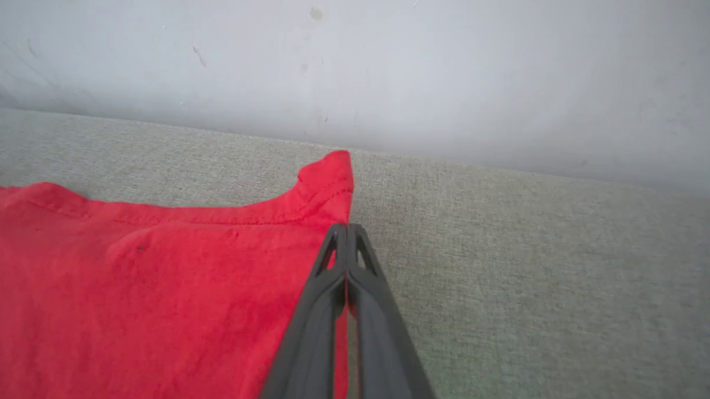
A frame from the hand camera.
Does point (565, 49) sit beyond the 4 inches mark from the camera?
Yes

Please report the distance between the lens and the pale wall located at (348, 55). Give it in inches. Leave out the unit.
9.3

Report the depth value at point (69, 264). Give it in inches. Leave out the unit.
6.0

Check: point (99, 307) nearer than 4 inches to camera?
No

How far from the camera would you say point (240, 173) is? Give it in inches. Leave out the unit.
8.5

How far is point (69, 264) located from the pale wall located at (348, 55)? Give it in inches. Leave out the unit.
9.3

